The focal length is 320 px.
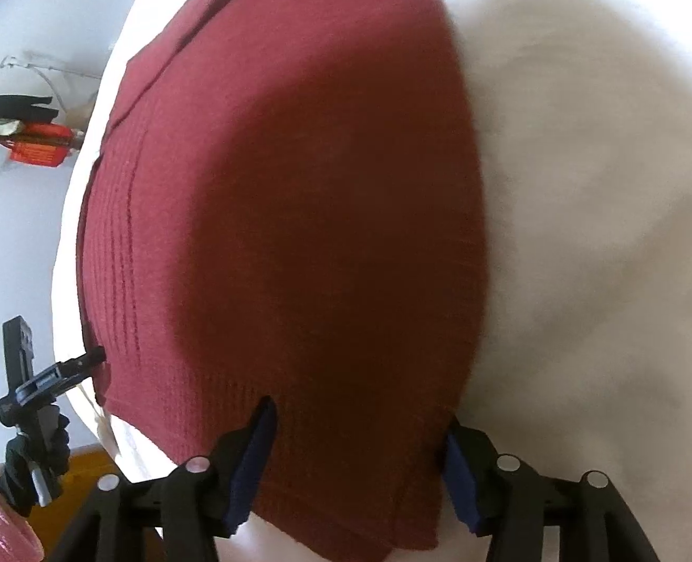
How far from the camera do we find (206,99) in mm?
177

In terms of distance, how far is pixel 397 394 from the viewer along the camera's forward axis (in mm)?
109

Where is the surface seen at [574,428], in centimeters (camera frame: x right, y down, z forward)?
(7.3, 4.4, 7.6)

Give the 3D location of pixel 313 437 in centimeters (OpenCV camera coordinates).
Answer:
(-1.4, 6.6, 12.6)

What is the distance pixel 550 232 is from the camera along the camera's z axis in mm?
80

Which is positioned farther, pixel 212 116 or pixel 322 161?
pixel 212 116

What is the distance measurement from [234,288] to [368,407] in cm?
8.4

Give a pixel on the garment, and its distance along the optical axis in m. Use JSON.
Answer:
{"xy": [323, 223], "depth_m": 0.125}

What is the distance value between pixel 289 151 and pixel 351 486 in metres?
0.147

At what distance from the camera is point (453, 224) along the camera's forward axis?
0.329ft

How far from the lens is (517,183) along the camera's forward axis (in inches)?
3.36

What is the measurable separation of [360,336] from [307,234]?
4.6cm

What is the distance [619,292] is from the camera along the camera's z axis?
6.6 centimetres

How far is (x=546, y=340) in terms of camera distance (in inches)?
3.27

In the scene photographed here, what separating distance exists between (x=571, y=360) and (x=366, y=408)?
75 millimetres

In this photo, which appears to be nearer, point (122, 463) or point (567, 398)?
point (567, 398)

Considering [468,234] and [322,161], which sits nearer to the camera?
[468,234]

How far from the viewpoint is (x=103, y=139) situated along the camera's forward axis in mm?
334
